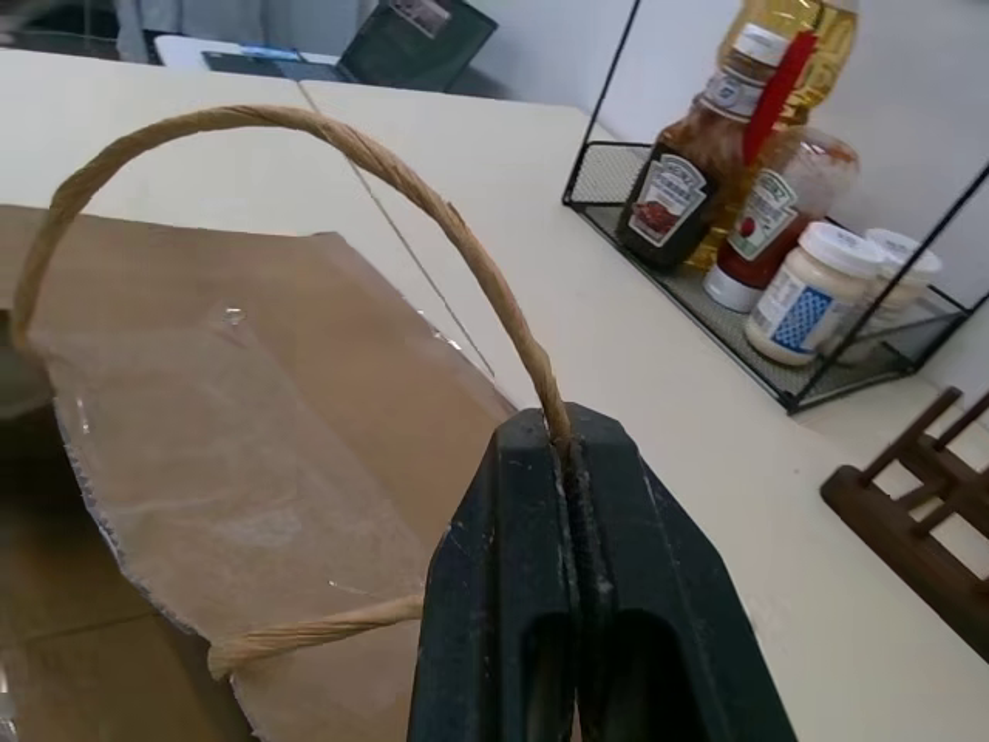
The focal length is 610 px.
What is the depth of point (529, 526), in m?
0.066
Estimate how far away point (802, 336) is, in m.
0.441
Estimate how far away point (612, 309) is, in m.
0.465
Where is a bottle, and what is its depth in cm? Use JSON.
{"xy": [696, 155], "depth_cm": 46.9}
